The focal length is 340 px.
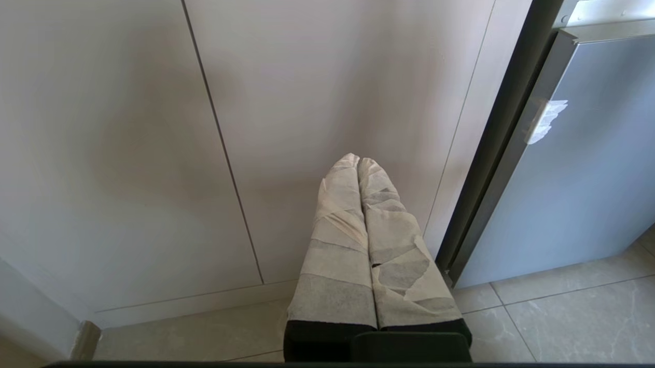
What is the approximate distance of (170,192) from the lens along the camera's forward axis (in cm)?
65.2

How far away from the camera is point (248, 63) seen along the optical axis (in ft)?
1.685

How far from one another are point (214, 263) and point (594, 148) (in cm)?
88.1

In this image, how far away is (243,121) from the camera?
0.580 metres

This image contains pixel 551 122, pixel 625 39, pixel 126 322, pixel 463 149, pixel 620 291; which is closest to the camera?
pixel 625 39

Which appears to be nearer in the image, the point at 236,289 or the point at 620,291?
the point at 236,289

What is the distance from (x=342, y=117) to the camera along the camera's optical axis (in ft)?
2.030

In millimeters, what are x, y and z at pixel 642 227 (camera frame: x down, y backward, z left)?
(133, -1040, -952)

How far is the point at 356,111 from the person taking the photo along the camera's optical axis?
0.616 metres

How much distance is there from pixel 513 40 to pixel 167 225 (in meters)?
0.741

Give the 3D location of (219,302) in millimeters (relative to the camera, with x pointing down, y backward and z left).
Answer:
(340, -975, 310)

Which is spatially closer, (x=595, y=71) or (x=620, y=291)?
(x=595, y=71)

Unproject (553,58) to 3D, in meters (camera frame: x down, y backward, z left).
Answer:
(-0.209, -0.572, -0.374)

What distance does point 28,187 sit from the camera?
22.66 inches

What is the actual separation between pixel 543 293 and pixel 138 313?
1.211m

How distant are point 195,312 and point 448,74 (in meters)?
0.903

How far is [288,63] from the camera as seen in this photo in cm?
52.7

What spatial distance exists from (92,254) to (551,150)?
969 mm

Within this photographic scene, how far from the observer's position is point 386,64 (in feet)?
1.848

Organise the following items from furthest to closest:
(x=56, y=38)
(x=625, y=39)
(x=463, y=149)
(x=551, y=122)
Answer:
(x=463, y=149)
(x=551, y=122)
(x=625, y=39)
(x=56, y=38)

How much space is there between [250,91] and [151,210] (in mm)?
326

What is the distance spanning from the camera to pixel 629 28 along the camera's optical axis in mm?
561
